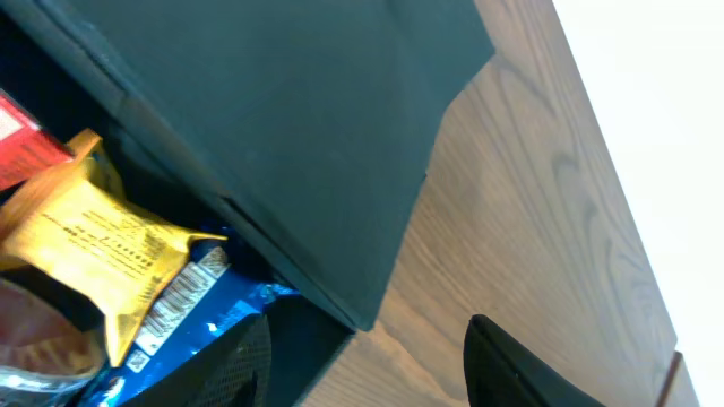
Q1. Which side of the image would the blue packet seen at <212, 295> move toward on its way to the yellow cracker packet seen at <98, 243>, the left or the right?
[A] left
[B] right
A1. A

Q2. Compared with the red packet seen at <31, 152>, is the blue packet seen at <212, 295> further right or left in the photo?
[A] left
[B] right
A2. B

Q3. I need the image direction: is the red packet seen at <31, 152> up or down from the yellow cracker packet seen at <98, 243> in this shot?
[A] down
[B] up
A3. B

